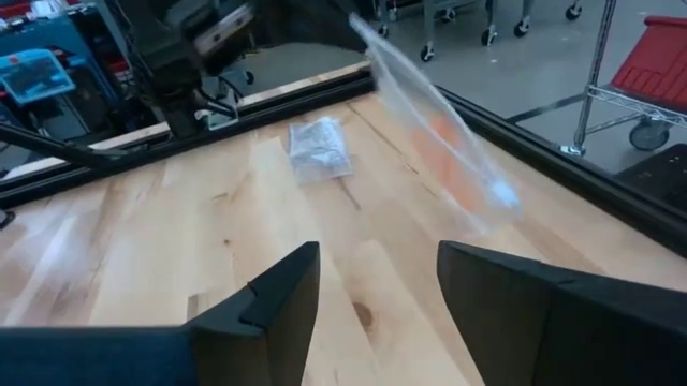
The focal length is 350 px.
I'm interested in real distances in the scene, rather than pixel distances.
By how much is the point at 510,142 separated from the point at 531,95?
1.950 meters

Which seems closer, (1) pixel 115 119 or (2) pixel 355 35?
(2) pixel 355 35

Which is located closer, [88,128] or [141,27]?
[141,27]

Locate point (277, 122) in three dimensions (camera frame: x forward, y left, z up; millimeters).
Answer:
(584, 114, 121)

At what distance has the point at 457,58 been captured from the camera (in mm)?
2780

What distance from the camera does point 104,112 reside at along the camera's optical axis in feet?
7.100

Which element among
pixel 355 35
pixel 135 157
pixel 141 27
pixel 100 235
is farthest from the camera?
pixel 135 157

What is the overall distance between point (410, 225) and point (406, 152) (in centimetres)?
13.4

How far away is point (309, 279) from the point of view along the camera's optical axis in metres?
0.089

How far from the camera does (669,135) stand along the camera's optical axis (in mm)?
1392

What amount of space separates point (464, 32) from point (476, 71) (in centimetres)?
105.8

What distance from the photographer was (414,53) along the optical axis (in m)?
3.014

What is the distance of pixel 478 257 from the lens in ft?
0.270

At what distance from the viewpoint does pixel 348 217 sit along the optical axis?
13.82 inches

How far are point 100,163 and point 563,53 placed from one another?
2.897 meters

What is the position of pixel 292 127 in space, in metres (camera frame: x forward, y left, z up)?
(0.544, 0.082, 0.106)

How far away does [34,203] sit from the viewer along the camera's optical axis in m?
0.522

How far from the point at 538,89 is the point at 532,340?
7.849 feet

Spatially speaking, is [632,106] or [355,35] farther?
[632,106]

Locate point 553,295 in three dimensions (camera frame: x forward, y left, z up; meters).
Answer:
(0.060, -0.036, -0.018)

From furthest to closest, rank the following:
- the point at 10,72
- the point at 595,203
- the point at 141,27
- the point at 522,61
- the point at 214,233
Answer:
the point at 522,61 > the point at 10,72 > the point at 141,27 > the point at 214,233 > the point at 595,203

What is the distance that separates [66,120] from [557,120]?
2.776m

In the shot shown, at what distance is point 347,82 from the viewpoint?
0.633 metres
